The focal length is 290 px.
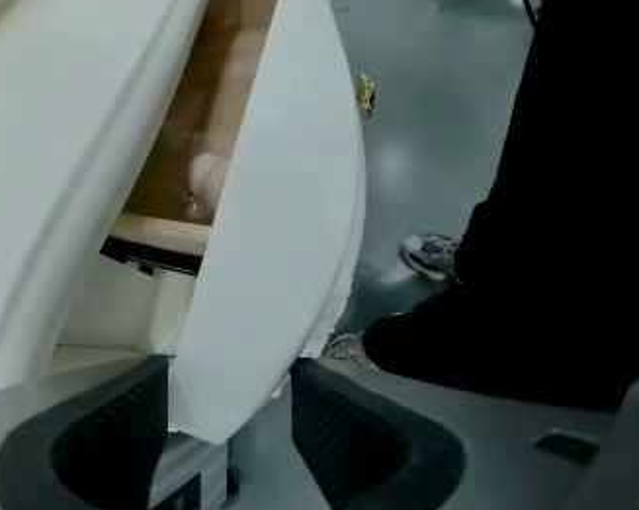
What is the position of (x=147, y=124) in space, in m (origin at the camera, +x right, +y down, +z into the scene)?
(-0.069, -0.054, 0.099)

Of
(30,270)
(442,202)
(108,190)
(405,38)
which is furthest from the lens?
(405,38)

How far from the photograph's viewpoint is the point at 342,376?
0.083 m

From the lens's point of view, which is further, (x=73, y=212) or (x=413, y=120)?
(x=413, y=120)

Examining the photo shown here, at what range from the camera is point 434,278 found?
2.660ft

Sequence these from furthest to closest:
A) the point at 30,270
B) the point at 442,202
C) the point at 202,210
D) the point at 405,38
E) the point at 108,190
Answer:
1. the point at 405,38
2. the point at 442,202
3. the point at 202,210
4. the point at 108,190
5. the point at 30,270

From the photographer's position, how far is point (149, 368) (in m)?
0.074

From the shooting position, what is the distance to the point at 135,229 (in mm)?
134

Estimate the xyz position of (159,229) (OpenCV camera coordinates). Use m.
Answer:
(-0.080, -0.012, 0.134)

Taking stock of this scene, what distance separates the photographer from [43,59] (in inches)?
3.95

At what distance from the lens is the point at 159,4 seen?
0.104 meters

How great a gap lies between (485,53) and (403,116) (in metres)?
0.607

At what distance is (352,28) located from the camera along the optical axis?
3.948 feet

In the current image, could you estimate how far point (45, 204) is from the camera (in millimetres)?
72

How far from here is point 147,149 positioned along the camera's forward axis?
0.347 ft

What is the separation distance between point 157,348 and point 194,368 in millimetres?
150

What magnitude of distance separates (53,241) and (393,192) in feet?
3.090

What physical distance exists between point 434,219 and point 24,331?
960mm

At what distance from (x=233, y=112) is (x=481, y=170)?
0.949 meters

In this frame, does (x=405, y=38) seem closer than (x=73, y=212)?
No

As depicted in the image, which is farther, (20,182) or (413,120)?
(413,120)

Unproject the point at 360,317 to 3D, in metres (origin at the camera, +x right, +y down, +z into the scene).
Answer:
(0.113, 0.170, 0.830)

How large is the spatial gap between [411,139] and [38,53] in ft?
3.452
